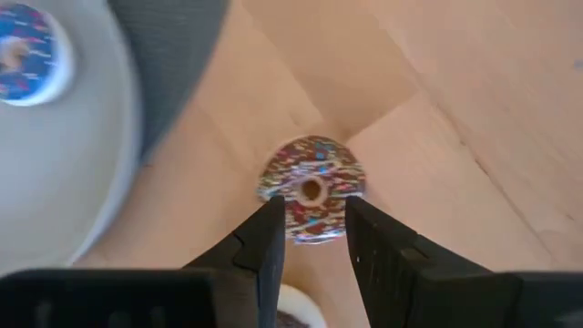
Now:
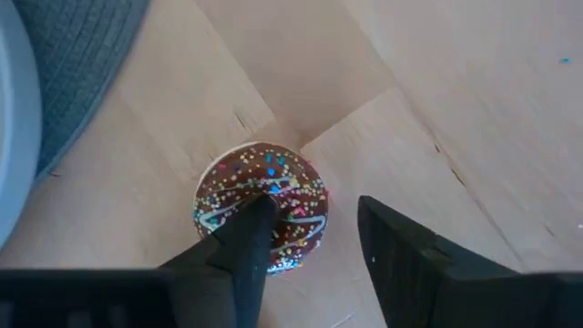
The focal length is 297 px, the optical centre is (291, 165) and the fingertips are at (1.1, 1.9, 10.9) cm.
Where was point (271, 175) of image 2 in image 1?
[320, 158]
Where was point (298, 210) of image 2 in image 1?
[341, 186]
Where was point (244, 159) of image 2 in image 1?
[298, 146]
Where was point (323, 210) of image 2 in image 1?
[363, 187]
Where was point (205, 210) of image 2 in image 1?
[267, 186]
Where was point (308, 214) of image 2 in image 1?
[350, 190]
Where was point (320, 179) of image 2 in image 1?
[359, 163]
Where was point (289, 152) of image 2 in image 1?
[334, 142]
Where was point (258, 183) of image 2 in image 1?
[309, 165]
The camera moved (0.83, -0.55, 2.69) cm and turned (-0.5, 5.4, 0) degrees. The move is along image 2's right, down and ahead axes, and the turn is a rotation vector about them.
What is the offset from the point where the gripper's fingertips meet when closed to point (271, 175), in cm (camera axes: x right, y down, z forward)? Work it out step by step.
Match in image 1: (320, 158)
Lens distortion: small
With the camera's turn undone = (320, 158) rotated by (0.5, -5.4, 0) degrees = (292, 155)
Shift in x = 292 - 271 = 21 px
Pixels from centre = 292 - 291 = 1 px
Depth = (focal length × move right - pixels from centre × move ahead) / shift = (297 × 0.83 - 1 × 2.69) / 21 = (246.51 - 2.69) / 21 = 243.82 / 21 = 11.6 cm
Right of the camera = (x - centre x) × depth / focal length = (271 - 291) × 11.6 / 297 = -0.8 cm
Down from the camera = (y - centre y) × depth / focal length = (175 - 165) × 11.6 / 297 = 0.4 cm
Offset = (right, down, depth) - fingertips = (-0.8, 0.4, 11.6) - (1.1, 1.9, 10.9) = (-1.9, -1.5, 0.7) cm
If I closed now, would that point be between the fingertips? maybe
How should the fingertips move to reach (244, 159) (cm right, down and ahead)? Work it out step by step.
Match in image 1: (298, 146)
Lens distortion: small
With the camera's turn undone = (298, 146) rotated by (0.5, -5.4, 0) degrees = (270, 143)
Shift in x = 270 - 244 = 26 px
Pixels from centre = 270 - 291 = -21 px
Depth = (focal length × move right - pixels from centre × move ahead) / shift = (297 × 0.83 - (-21) × 2.69) / 26 = (246.51 - (-56.49)) / 26 = 303 / 26 = 11.7 cm
Right of the camera = (x - centre x) × depth / focal length = (244 - 291) × 11.7 / 297 = -1.9 cm
Down from the camera = (y - centre y) × depth / focal length = (159 - 165) × 11.7 / 297 = -0.2 cm
Offset = (right, down, depth) - fingertips = (-1.9, -0.2, 11.7) - (1.1, 1.9, 10.9) = (-3.0, -2.1, 0.8) cm
If I closed now, would that point be between the fingertips? maybe
